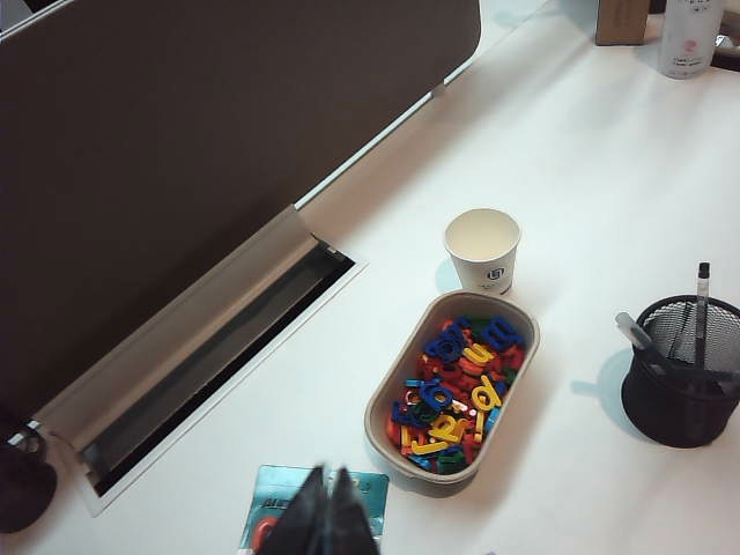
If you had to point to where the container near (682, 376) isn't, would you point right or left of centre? Left
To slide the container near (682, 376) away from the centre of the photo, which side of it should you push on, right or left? Left
